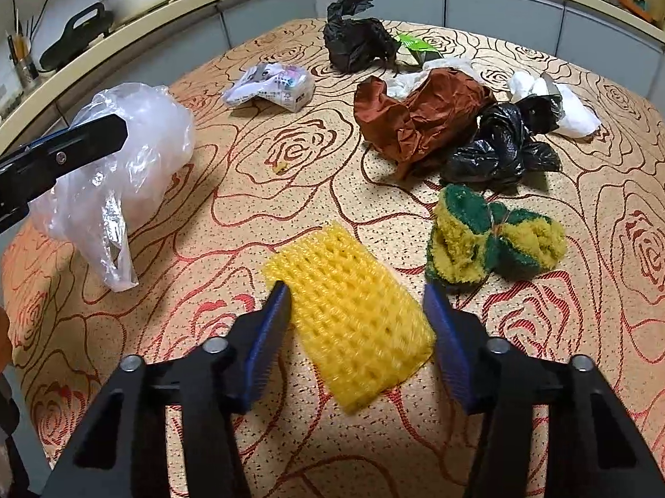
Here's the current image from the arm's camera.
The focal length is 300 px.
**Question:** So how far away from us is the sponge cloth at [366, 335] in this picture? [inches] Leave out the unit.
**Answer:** 4

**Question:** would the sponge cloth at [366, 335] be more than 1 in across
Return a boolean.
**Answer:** true

